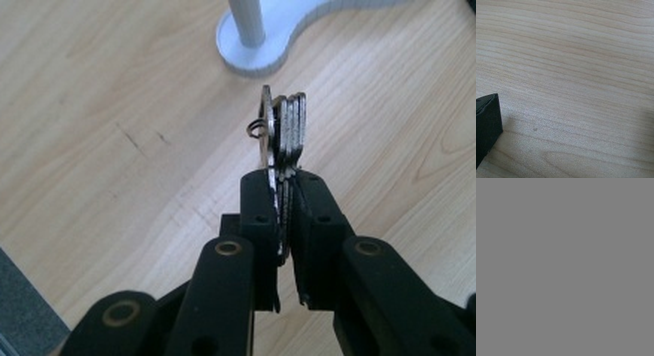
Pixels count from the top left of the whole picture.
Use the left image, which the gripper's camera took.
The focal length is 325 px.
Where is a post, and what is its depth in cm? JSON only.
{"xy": [247, 23], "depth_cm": 22.4}
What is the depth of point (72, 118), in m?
0.280
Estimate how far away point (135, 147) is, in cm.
27.0
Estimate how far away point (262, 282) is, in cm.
8.2
